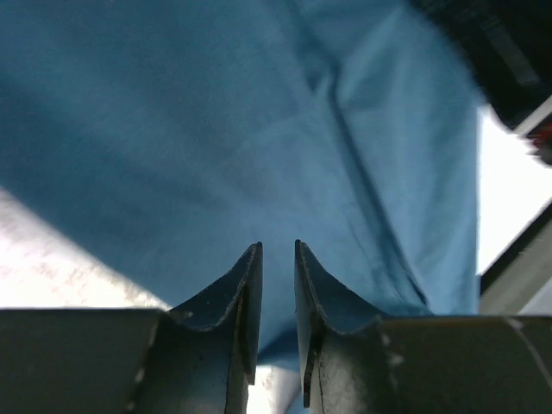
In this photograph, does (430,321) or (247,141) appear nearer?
(430,321)

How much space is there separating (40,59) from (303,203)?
0.130 metres

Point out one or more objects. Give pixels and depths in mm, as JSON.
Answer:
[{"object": "cloth", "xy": [216, 129], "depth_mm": 145}]

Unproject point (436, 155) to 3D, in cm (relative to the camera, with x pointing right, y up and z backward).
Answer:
(10.4, 3.5, -22.4)

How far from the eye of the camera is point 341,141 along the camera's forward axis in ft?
0.591

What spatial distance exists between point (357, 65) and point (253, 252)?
104 millimetres

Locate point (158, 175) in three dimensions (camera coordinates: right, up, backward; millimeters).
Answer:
(-52, 14, -143)

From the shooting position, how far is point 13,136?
0.370 ft

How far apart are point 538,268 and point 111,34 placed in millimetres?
485

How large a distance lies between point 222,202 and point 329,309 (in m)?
0.099

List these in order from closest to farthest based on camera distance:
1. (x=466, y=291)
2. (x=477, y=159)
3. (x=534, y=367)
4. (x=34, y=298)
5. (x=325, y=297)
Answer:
(x=534, y=367), (x=325, y=297), (x=34, y=298), (x=477, y=159), (x=466, y=291)

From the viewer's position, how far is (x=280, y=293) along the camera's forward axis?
0.216 metres

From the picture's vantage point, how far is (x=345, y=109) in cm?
17.2

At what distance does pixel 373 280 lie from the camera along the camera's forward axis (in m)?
0.254

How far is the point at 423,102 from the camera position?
0.195 m

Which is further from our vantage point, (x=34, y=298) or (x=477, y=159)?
(x=477, y=159)

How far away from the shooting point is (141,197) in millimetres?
144

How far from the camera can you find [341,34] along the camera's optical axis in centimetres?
15.2
